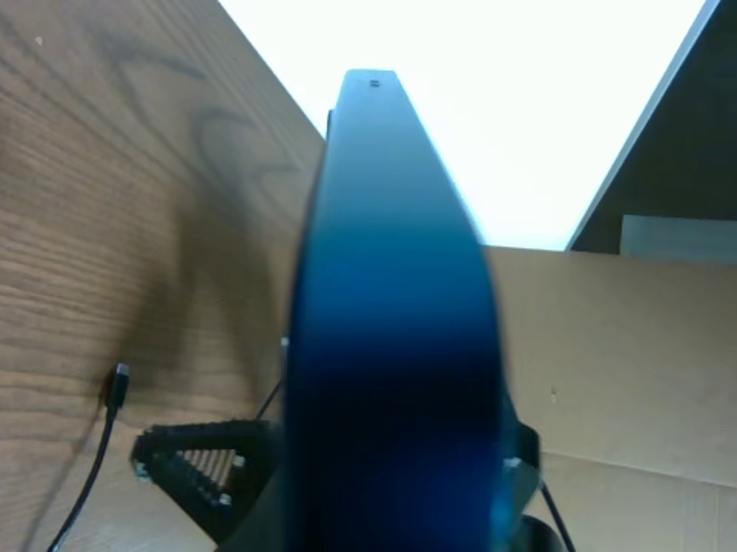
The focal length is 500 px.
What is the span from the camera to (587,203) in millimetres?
758

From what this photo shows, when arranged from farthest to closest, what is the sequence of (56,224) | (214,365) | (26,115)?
(214,365) > (56,224) > (26,115)

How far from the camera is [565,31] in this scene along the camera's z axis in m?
0.381

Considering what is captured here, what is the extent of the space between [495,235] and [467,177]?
0.318 meters

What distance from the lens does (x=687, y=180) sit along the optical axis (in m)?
1.052

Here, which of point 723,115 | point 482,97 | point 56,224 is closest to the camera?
point 56,224

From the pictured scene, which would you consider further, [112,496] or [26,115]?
[112,496]

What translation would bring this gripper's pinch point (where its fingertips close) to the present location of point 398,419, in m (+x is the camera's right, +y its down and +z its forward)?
(0.006, -0.019, -0.044)

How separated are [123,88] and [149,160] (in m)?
0.050

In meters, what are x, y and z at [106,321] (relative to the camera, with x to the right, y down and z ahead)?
(-0.169, 0.029, 0.317)

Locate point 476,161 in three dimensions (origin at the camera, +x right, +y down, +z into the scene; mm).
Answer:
(140, -149, 653)

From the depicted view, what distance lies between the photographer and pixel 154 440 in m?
0.297

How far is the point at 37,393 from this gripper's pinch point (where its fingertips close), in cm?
25.6

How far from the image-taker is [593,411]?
37.72 inches

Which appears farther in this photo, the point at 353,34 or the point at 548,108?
the point at 548,108

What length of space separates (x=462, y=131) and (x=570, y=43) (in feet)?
0.610

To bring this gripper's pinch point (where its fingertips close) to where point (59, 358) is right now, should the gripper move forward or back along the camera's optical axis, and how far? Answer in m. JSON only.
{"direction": "forward", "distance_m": 0.190}

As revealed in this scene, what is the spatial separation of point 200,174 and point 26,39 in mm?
161

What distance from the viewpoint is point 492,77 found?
1.488 ft

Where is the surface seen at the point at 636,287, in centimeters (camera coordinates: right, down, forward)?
(52.2, 2.3, 97.8)

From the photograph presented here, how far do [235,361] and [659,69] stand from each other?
0.457 metres

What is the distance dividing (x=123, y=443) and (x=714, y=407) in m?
0.980

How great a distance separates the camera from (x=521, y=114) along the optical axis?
0.516 meters

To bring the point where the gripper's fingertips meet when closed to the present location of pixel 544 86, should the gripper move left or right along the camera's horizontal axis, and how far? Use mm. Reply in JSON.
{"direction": "right", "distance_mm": 164}

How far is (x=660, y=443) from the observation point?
91.7 centimetres

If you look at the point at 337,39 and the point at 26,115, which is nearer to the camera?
the point at 26,115

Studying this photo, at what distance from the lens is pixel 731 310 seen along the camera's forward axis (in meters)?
0.919
